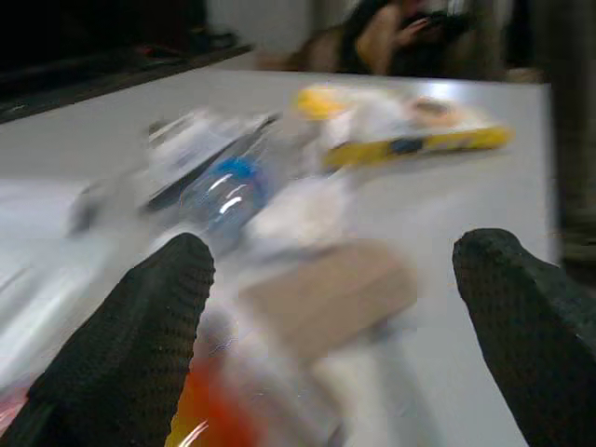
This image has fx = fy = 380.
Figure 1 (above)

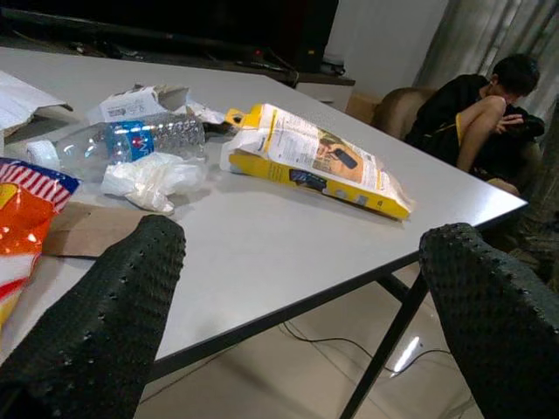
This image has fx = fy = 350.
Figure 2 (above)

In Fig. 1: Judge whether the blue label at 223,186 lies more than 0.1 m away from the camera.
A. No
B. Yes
B. Yes
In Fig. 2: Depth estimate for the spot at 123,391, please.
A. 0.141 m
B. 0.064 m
B. 0.064 m
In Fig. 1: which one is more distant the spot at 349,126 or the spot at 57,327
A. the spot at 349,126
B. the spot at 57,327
A. the spot at 349,126
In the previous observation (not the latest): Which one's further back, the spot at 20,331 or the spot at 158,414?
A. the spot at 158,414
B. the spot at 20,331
B. the spot at 20,331
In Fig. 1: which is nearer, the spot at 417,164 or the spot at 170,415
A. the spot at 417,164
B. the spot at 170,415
B. the spot at 170,415
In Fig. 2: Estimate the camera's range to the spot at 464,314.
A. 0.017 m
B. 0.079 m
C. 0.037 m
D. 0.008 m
B. 0.079 m
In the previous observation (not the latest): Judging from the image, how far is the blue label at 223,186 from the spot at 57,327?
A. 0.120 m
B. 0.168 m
A. 0.120 m
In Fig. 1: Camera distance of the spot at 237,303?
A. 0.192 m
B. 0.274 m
A. 0.192 m
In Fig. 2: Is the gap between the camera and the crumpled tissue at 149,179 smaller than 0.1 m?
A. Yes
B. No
B. No
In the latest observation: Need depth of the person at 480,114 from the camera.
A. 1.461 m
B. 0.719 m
A. 1.461 m
